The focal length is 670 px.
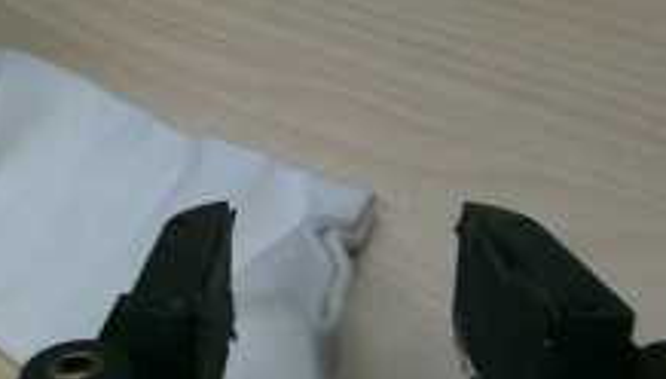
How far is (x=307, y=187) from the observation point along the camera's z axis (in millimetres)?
187

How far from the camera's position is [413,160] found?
192 mm

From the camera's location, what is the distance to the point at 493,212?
96 millimetres

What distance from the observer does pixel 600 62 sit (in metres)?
0.208

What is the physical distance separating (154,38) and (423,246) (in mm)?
122

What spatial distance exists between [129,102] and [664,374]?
0.181m

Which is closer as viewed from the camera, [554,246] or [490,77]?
[554,246]

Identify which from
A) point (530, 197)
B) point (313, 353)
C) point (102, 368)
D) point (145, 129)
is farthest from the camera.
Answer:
point (145, 129)

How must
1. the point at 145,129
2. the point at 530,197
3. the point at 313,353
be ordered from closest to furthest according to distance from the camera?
1. the point at 313,353
2. the point at 530,197
3. the point at 145,129

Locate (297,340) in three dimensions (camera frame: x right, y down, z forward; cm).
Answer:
(-0.9, 3.7, 16.3)

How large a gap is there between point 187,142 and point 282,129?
0.029 metres

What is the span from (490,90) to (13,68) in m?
0.160

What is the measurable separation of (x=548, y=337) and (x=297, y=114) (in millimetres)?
143

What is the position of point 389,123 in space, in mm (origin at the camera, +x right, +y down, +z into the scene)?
(16, -19, 200)

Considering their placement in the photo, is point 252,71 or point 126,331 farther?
point 252,71

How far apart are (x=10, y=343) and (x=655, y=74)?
197mm

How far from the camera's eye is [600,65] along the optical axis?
0.680 feet

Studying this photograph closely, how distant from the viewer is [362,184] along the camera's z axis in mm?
188

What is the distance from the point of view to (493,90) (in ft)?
0.671

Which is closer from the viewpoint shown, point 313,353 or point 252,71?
point 313,353

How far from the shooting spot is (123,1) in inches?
9.54

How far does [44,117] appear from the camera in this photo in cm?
21.2

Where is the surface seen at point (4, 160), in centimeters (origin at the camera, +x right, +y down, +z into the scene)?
(-10.4, -0.9, 20.3)
